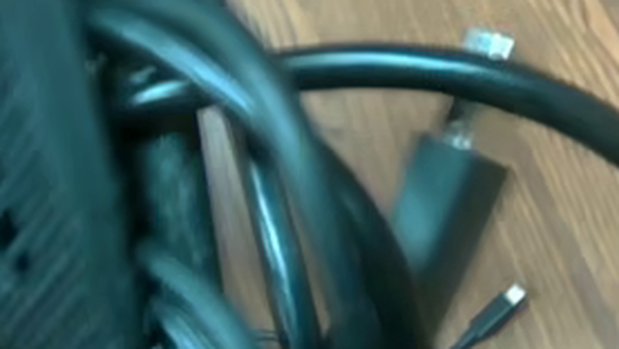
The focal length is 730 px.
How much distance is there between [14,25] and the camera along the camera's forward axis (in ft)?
0.245

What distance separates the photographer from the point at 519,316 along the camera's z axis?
12.78 inches

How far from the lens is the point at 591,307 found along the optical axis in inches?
12.25

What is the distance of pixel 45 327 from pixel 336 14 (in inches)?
16.83

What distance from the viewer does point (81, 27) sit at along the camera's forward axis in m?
0.079

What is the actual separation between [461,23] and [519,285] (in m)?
0.175

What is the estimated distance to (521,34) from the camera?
0.407m

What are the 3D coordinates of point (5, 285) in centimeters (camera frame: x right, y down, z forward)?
(-3.4, 1.2, 8.3)

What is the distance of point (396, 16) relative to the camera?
46.1 centimetres

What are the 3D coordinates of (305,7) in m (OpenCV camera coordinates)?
(-0.002, -0.115, 0.508)

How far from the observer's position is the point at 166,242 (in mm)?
80

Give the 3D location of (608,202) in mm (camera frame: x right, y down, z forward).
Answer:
(142, 13, 332)

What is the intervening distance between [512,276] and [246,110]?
0.929 feet

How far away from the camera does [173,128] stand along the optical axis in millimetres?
82

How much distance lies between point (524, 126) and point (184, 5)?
32.1 cm

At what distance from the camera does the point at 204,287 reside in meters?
0.078

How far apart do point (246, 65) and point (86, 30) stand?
0.058 feet

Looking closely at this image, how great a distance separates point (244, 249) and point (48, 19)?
0.353 meters
